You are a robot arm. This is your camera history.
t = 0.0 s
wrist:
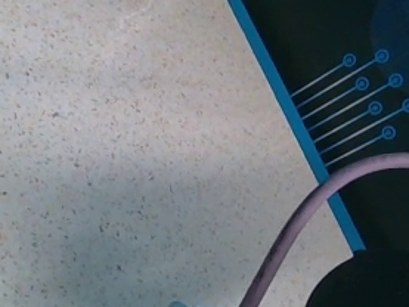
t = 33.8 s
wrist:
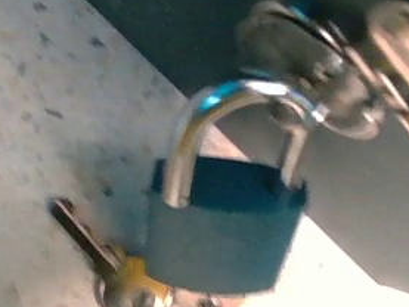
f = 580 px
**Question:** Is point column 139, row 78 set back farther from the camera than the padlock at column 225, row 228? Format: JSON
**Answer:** {"answer": true}

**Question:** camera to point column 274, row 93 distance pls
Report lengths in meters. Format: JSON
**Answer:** {"answer_m": 0.075}

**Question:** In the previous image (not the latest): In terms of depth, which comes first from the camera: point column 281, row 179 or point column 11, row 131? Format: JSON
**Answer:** {"answer": "point column 11, row 131"}

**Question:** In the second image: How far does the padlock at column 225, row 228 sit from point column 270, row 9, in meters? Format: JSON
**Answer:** {"answer_m": 0.033}

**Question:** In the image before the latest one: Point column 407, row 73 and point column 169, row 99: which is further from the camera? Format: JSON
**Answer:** {"answer": "point column 407, row 73"}

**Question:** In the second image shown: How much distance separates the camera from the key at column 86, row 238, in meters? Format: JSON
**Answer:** {"answer_m": 0.105}

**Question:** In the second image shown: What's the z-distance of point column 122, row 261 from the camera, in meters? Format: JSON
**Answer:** {"answer_m": 0.108}

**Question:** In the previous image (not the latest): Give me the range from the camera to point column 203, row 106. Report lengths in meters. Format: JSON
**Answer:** {"answer_m": 0.618}

